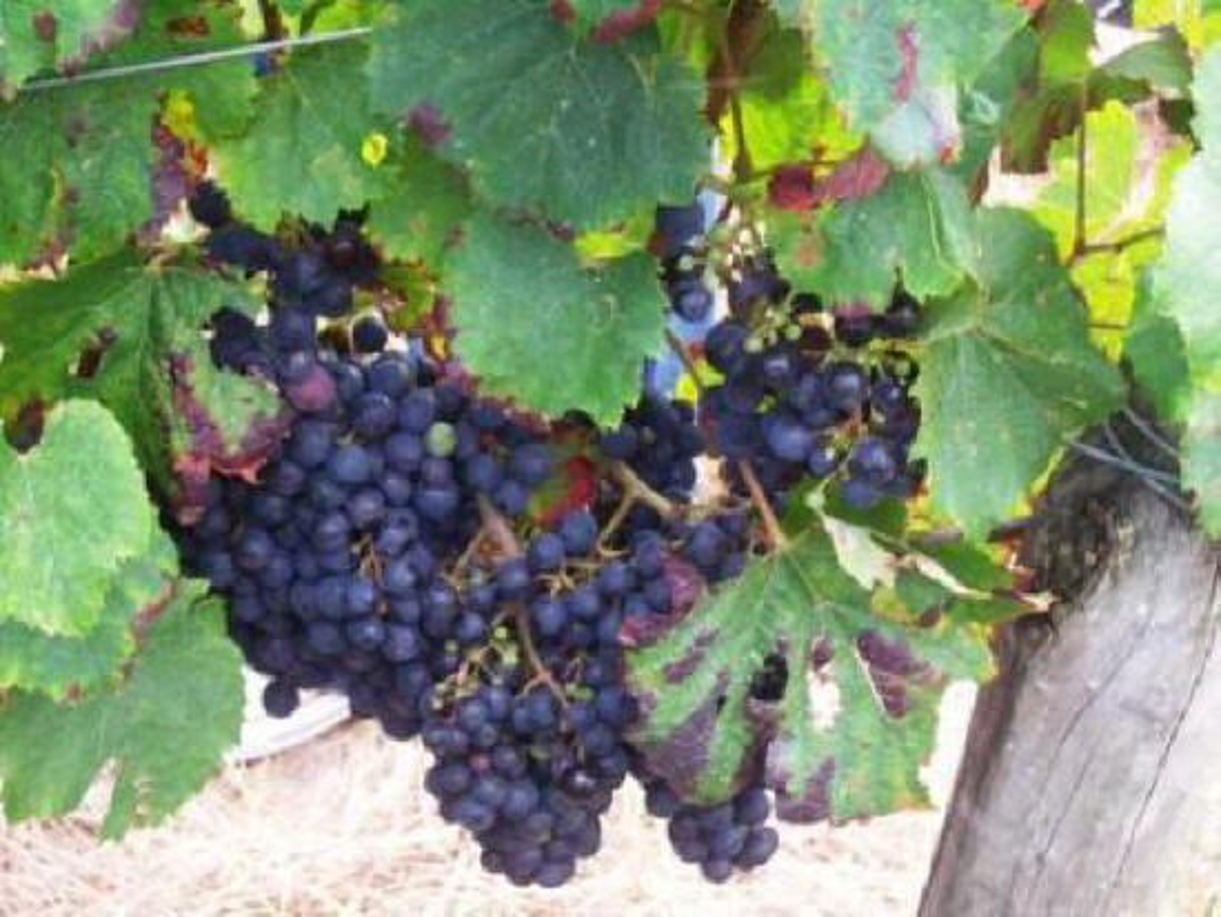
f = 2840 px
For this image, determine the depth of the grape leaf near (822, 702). 103.2 cm
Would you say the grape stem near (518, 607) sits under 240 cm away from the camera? yes
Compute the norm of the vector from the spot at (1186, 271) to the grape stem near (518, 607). 28.9 cm
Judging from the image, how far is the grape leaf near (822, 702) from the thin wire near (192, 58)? 32.1 cm
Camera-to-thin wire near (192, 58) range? 96.2 cm
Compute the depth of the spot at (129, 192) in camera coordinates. 96.4 cm
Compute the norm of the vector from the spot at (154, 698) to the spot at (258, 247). 16.7 cm
